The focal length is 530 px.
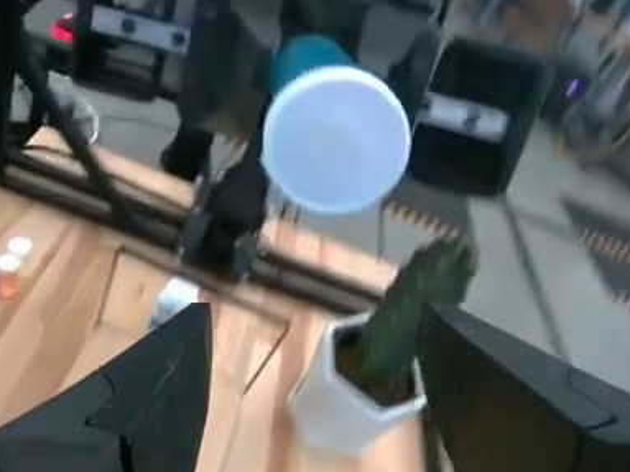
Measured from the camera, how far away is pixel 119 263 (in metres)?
0.770

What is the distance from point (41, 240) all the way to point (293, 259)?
1.334ft

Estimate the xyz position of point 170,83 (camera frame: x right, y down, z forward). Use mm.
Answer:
(-62, -65, 221)

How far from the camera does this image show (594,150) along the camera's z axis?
4.594 meters

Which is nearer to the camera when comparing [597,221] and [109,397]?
[109,397]

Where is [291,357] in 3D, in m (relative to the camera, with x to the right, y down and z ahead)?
(-0.036, 0.180, 0.791)

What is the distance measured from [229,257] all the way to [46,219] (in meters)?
0.284

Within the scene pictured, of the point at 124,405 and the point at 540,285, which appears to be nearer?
the point at 124,405

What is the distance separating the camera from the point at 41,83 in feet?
2.205

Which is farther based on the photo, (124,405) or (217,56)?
(217,56)

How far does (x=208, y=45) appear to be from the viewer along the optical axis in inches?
7.89

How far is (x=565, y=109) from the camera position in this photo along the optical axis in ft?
15.101

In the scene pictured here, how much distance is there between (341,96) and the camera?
9.7cm

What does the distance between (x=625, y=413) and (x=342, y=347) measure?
621mm

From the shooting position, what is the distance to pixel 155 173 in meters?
0.952

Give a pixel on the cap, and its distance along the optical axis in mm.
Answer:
(338, 138), 100 mm

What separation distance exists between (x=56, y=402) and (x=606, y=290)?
341.5 centimetres

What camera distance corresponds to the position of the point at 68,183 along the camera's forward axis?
0.815 m
